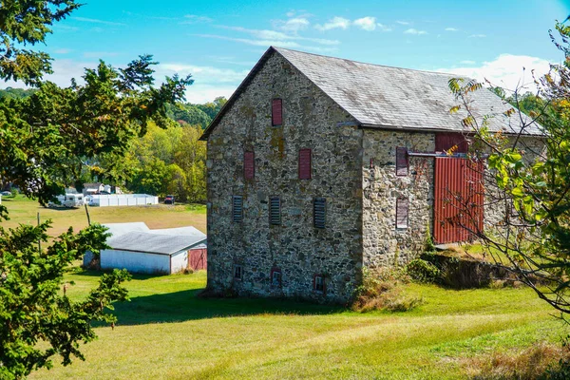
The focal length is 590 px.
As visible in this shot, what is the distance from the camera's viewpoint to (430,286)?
22.7 metres

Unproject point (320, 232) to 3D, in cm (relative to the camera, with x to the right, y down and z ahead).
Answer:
(142, 169, 2345)

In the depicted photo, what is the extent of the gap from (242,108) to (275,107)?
6.99 feet

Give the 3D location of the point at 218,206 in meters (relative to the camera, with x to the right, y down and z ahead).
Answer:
(-3.18, 0.80, 28.20)

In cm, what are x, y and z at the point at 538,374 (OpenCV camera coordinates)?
(388, 283, 899)

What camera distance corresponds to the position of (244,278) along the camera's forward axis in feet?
88.7

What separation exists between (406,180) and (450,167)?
8.34 feet

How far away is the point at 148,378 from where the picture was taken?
12.8 meters

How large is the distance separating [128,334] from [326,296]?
787cm

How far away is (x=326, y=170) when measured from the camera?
23.2 m

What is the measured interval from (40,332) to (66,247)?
1.36m

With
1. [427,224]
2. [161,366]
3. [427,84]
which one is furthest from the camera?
[427,84]

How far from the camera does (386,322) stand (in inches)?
711

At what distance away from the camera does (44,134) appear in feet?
32.2

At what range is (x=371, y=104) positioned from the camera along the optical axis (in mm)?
23891

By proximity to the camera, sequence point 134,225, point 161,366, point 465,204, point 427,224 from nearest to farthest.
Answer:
point 465,204
point 161,366
point 427,224
point 134,225

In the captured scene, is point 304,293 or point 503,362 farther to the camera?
point 304,293

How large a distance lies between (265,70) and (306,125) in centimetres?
345

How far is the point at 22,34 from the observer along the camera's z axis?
43.3ft

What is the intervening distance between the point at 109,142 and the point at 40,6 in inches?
169

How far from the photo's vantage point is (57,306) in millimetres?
9148

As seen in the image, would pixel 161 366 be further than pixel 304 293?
No

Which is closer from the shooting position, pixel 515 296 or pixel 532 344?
pixel 532 344
